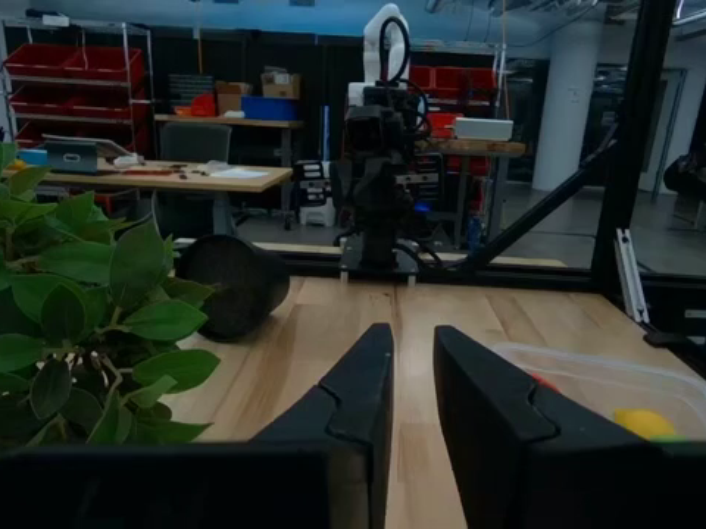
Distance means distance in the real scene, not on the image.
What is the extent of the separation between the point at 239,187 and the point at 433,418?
1890 mm

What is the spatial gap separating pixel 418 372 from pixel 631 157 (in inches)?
19.13

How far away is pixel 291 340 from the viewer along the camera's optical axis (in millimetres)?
564

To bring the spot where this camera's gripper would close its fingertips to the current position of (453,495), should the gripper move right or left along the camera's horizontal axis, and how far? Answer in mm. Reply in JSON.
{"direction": "right", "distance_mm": 58}

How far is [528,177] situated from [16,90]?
5.09 m

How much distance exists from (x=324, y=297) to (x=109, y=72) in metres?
4.84

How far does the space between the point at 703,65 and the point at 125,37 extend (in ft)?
18.75

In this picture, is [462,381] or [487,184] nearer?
[462,381]

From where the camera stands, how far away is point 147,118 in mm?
4712

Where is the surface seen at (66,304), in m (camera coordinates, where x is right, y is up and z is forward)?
(-0.140, -0.020, 0.237)

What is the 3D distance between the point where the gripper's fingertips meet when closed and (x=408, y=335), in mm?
489

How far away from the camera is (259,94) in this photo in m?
4.74

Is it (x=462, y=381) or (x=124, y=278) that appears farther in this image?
(x=124, y=278)

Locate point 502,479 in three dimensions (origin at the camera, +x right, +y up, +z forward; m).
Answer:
(0.021, -0.031, 0.066)

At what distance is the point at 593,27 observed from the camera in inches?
183.67

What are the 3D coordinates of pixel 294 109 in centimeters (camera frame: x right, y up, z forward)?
(-52.8, 141.8, 439.4)

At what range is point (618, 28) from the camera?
183.35 inches

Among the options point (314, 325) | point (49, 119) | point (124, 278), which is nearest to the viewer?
point (124, 278)

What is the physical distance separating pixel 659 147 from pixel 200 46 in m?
4.79

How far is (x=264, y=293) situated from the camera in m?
0.56

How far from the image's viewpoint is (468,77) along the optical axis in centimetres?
378.3

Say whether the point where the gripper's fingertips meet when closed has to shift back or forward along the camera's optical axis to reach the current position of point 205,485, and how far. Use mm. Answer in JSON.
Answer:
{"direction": "back", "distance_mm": 73}

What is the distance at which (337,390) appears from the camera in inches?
2.87

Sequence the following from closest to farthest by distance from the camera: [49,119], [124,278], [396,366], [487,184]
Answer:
[124,278] → [396,366] → [487,184] → [49,119]

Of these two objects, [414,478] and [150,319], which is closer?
[150,319]

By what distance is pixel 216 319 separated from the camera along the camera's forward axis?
559 millimetres

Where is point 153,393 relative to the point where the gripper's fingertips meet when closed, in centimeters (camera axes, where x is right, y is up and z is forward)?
(-12.1, -4.9, 14.9)
